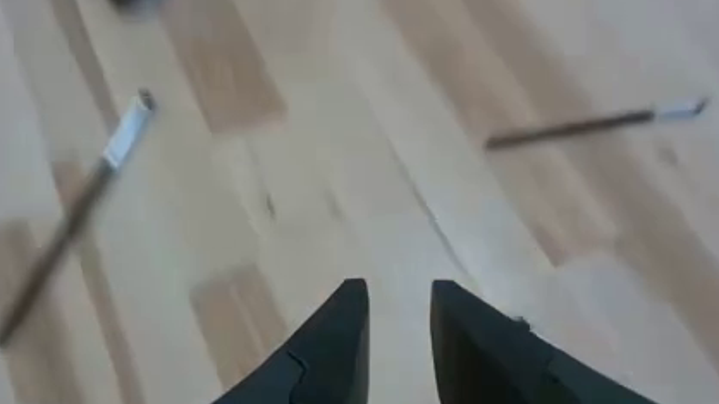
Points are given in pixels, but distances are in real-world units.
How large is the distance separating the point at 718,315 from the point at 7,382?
0.352 metres

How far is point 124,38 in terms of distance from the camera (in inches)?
13.49

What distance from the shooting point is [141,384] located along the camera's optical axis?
0.258 meters

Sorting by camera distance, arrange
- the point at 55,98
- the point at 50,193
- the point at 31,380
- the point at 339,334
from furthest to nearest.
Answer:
the point at 55,98 → the point at 50,193 → the point at 31,380 → the point at 339,334

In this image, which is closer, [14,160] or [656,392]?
[656,392]

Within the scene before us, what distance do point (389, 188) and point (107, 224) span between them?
15.1 centimetres

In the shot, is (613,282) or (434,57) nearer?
(613,282)

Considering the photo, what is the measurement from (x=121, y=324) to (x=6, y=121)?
14.2 centimetres

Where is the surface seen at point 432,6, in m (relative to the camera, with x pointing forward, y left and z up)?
(0.371, -0.048, 0.129)

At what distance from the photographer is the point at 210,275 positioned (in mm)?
283

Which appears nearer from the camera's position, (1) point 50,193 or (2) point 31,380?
(2) point 31,380

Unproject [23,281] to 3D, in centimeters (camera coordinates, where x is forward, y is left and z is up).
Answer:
(27.4, 16.8, -4.0)

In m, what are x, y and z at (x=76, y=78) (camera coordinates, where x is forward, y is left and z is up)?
(0.328, 0.168, 0.074)

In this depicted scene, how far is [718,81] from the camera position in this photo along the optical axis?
1.180 ft

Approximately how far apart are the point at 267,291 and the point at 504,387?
0.223m

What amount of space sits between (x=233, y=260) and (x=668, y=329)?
0.739 feet

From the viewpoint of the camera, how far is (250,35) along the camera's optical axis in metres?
0.350

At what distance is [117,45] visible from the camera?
340mm

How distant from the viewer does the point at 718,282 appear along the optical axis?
30.1 centimetres

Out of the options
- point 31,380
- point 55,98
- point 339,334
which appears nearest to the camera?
point 339,334

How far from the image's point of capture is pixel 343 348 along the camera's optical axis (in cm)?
7.6

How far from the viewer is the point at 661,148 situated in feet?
1.098

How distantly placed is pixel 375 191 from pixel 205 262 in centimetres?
9.8
